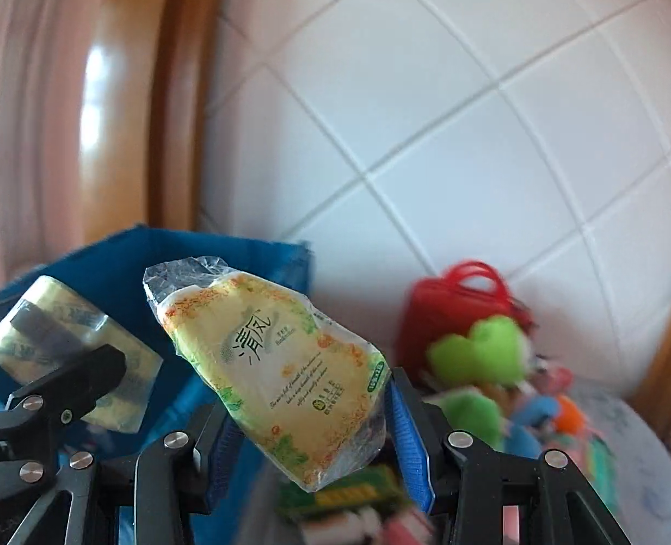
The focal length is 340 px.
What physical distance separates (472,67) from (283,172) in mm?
543

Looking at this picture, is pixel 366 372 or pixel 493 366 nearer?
pixel 366 372

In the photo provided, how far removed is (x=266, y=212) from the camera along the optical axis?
2.823ft

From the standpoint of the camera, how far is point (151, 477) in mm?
57

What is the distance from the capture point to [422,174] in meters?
0.755

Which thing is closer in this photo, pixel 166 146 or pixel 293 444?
pixel 293 444

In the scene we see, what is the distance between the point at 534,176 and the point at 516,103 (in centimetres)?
18.4

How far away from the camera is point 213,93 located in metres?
0.777

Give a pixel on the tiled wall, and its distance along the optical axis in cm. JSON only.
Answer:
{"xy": [434, 106], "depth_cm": 69.6}

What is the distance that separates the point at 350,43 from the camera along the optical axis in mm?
678

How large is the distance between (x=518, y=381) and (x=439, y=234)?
15.70 inches

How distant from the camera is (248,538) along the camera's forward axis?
0.339m

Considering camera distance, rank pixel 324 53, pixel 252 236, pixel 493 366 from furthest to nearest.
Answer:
pixel 252 236 > pixel 324 53 > pixel 493 366

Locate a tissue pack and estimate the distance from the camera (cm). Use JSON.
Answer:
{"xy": [282, 378], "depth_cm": 9.8}

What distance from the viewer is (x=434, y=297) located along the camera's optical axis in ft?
2.253

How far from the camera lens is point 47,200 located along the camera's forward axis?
1014mm

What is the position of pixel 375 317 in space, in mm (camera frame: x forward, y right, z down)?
(892, 107, 120)

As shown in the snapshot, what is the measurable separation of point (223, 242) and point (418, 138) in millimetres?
499

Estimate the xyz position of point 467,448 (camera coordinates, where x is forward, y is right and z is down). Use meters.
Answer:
(0.071, 0.033, 0.043)
